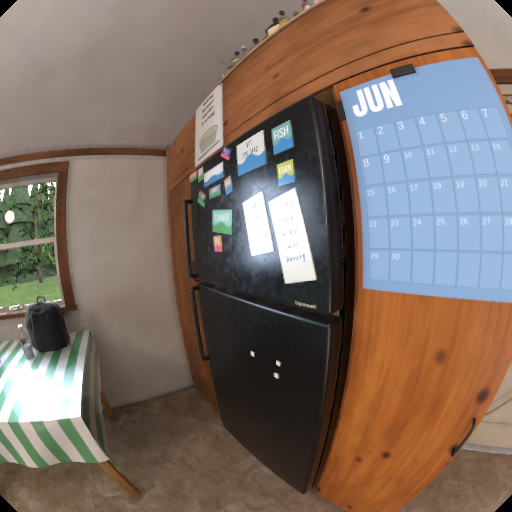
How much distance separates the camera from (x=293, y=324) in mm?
530

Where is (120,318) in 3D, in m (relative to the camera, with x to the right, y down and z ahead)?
(-1.006, 0.464, 1.295)

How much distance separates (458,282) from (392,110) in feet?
1.201

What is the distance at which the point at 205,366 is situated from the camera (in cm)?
127.9

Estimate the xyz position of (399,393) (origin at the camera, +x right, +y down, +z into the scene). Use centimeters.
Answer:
(34.2, 32.8, 34.5)

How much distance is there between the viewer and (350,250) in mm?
482

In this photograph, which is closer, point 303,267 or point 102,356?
point 303,267

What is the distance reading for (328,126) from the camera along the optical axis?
0.426 metres

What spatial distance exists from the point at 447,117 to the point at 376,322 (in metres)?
0.460

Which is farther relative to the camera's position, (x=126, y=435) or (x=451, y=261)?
(x=126, y=435)

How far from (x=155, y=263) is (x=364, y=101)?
157.1 cm

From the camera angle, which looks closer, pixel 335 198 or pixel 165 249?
pixel 335 198

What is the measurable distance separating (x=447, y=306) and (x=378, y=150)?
0.344m

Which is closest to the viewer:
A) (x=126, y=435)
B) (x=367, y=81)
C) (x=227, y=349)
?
(x=367, y=81)

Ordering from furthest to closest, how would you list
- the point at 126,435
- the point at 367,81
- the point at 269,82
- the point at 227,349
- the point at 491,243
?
the point at 126,435 > the point at 227,349 > the point at 269,82 > the point at 367,81 > the point at 491,243

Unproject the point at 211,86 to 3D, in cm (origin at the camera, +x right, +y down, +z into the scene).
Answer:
(-31.4, -119.5, 112.7)

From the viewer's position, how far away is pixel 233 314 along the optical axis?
0.766 m

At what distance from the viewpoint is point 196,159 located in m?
1.011

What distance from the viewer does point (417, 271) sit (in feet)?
1.066

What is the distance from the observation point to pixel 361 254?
42.5 centimetres

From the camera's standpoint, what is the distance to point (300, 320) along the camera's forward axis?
0.510m

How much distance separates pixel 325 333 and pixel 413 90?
58.1cm

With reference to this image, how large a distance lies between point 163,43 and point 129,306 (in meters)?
1.801
